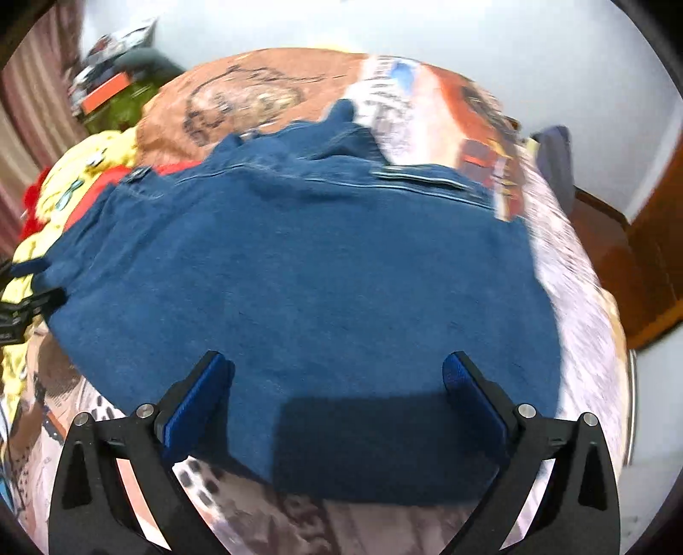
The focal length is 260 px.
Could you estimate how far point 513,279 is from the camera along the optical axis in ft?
0.456

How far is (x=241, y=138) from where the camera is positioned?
0.263 meters

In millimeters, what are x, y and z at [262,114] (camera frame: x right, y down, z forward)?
(-125, -296, 382)

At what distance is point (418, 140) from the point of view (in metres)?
0.303

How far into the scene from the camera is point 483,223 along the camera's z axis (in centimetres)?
16.3

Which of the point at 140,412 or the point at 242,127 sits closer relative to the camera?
the point at 140,412

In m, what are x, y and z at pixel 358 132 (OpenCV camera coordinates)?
(0.022, -0.132, 0.205)

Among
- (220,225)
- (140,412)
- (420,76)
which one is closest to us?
(140,412)

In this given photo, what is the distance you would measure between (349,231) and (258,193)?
0.252ft

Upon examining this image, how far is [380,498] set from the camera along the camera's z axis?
8.3 centimetres

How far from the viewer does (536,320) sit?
122 millimetres

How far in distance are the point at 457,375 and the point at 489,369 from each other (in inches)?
1.32

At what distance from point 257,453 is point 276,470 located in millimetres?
11

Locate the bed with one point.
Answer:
(580, 313)

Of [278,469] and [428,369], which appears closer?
[278,469]

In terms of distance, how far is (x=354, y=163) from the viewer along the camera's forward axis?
0.657 ft

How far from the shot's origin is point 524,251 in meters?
0.149

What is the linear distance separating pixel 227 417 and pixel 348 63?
2.065 ft
